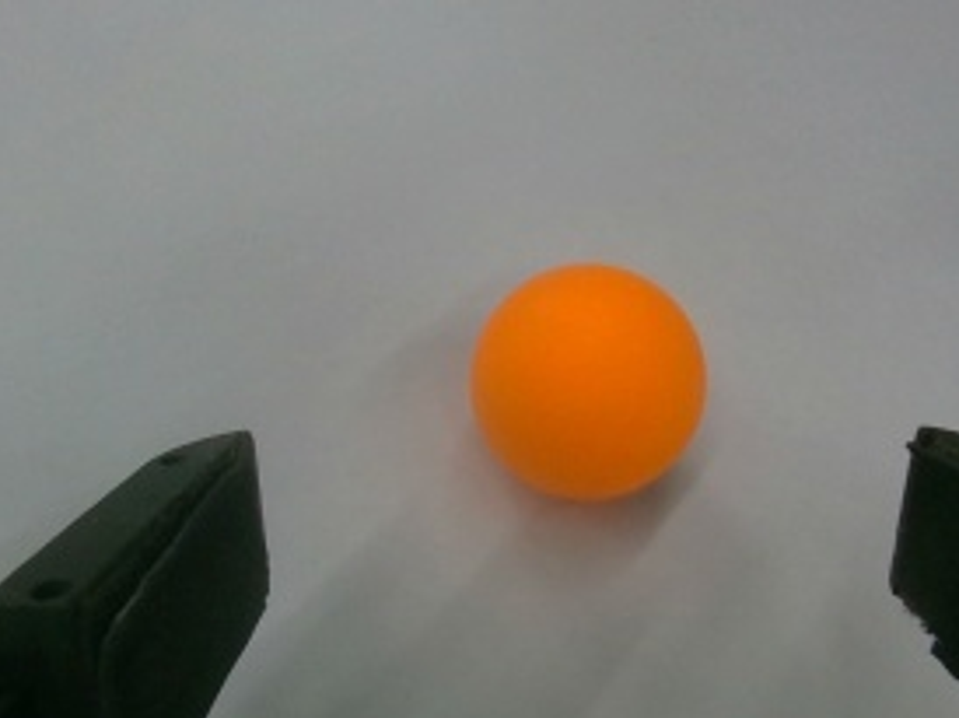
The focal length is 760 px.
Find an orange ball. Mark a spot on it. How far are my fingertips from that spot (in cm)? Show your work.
Where the fingertips would meet: at (569, 471), depth ≈ 11.4 cm
Orange ball: at (589, 359), depth ≈ 11.4 cm
Ahead = object depth − fingertip depth = 11.4 − 11.4 = 0.0 cm
Right of the fingertips ≈ 0.3 cm
Down from the fingertips ≈ -1.7 cm
Total distance = √(ahead² + right² + down²) = √(0.0² + 0.3² + (-1.7)²) = 1.7 cm
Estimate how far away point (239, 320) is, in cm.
15.2
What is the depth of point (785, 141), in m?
0.211
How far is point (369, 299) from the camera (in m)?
0.160
